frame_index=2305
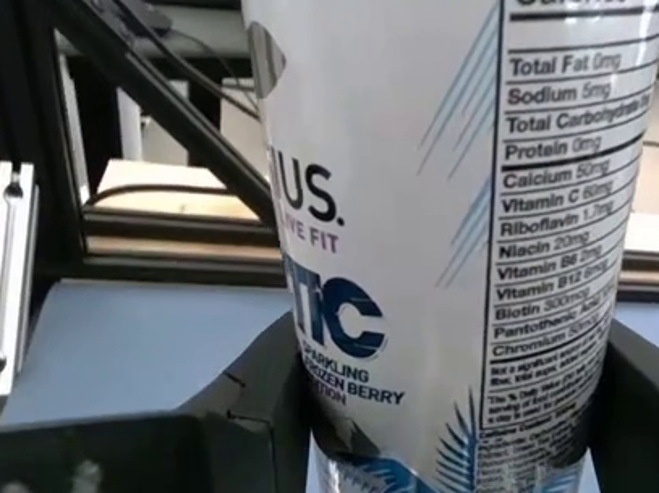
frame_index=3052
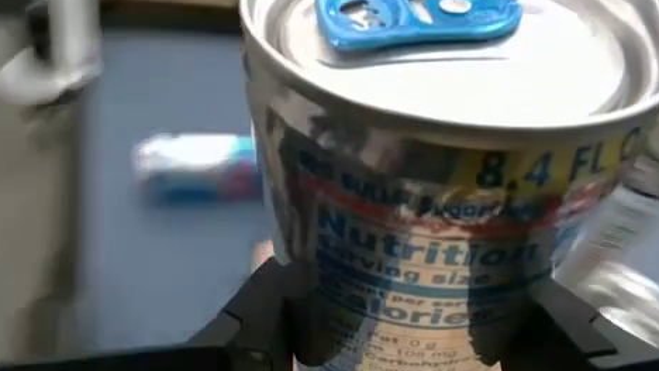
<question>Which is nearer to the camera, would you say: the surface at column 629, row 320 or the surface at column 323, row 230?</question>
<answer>the surface at column 323, row 230</answer>
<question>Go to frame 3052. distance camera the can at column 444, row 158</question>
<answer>52mm</answer>
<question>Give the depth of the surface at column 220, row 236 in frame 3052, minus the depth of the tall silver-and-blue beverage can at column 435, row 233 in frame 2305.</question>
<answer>316mm</answer>
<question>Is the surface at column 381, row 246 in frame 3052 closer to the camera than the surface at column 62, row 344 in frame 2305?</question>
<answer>yes</answer>
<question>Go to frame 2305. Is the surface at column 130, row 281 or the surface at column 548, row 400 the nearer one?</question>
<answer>the surface at column 548, row 400</answer>
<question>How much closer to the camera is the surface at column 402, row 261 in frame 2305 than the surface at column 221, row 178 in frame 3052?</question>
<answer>326mm</answer>
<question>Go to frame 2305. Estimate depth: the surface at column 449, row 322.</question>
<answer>65mm</answer>
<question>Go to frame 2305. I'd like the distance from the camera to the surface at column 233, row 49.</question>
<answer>697mm</answer>
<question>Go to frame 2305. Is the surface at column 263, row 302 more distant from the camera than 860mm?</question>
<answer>no</answer>
